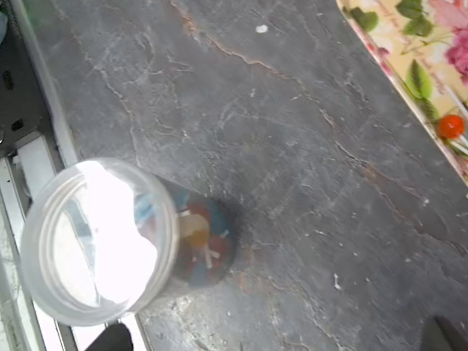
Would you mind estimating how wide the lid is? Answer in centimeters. 5.8
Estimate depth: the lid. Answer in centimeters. 15.0
